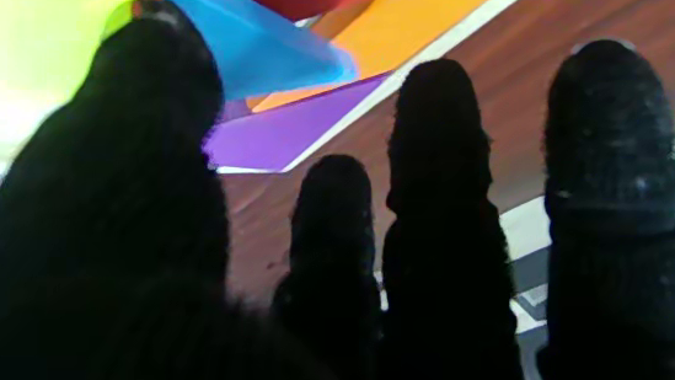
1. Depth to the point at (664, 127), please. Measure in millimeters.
Somewhere near 101 millimeters.
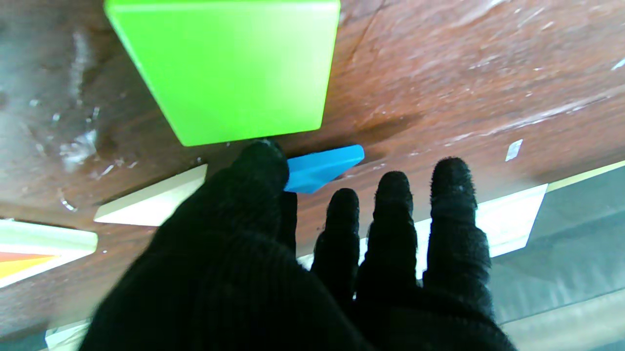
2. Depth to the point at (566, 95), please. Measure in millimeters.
Somewhere near 160 millimeters.
